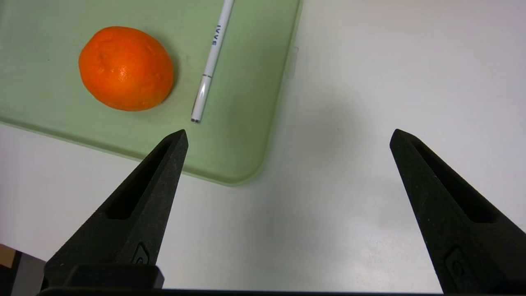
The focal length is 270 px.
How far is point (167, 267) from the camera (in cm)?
27.0
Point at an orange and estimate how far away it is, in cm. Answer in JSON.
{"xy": [125, 62], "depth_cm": 21.1}
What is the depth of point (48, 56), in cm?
31.6
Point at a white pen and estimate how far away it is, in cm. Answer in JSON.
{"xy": [208, 72], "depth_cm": 26.0}
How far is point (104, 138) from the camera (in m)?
0.292
